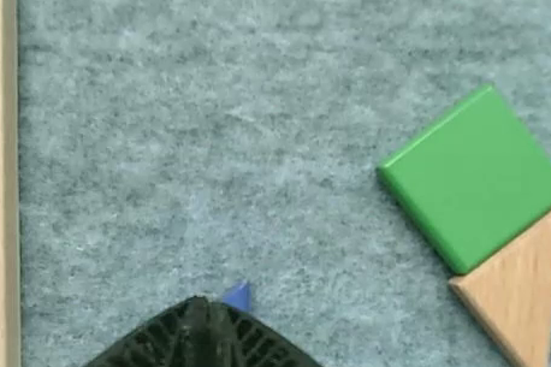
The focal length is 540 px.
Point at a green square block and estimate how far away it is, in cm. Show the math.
Position in the image: (474, 179)
Opposite edges: (417, 224), (531, 135)
Apparent size = √((531 - 417)² + (224 - 135)²) = 145 px
Actual size ≈ 3.6 cm
Distance = focal length × actual size / apparent size = 540 × 3.6 / 145 = 13.4 cm
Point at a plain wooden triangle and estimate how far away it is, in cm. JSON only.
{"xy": [509, 291], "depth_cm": 13.5}
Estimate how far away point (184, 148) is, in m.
0.14
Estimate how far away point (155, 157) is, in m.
0.14
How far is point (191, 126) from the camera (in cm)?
14.5
